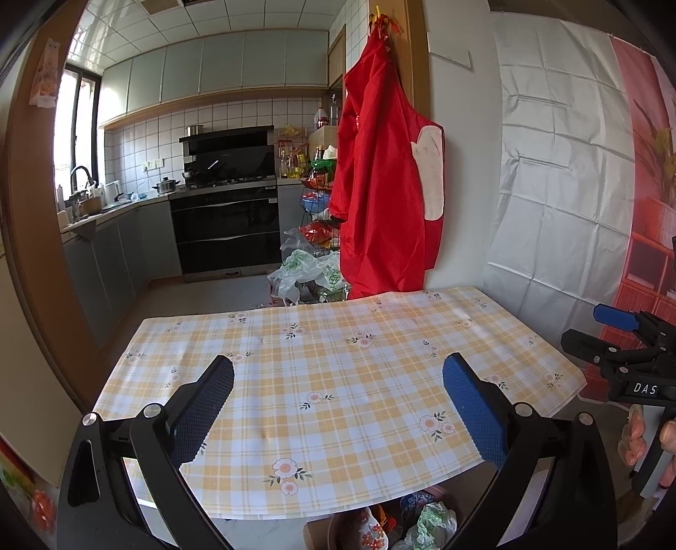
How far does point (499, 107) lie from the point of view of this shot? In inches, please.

approximately 25.6 inches

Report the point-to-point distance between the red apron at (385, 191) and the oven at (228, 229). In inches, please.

approximately 64.2 inches

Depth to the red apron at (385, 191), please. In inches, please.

approximately 27.6 inches

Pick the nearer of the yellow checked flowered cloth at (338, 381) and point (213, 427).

point (213, 427)

